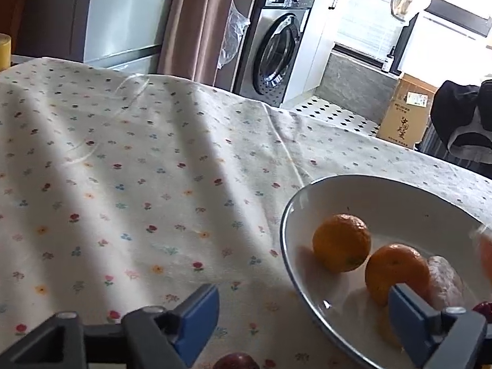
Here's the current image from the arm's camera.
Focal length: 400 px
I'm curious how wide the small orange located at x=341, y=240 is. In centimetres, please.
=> 3.7 cm.
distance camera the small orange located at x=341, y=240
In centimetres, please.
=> 24.4 cm.
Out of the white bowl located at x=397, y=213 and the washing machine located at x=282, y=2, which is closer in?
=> The white bowl.
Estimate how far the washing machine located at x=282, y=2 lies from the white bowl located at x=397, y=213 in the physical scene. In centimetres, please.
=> 158.0 cm.
